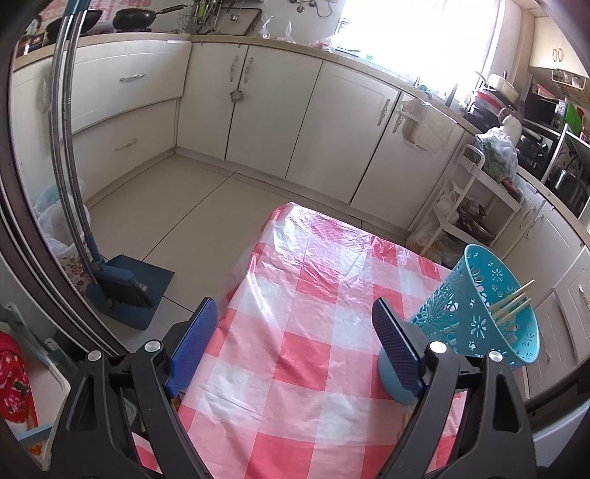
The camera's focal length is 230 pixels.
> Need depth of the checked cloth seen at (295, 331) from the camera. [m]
The camera is 0.229 m from the checked cloth seen at (295, 331).
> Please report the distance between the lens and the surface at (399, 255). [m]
Its depth is about 0.383 m.
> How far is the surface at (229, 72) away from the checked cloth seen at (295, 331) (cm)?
Around 116.1 cm.
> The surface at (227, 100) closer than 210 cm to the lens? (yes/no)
Yes.
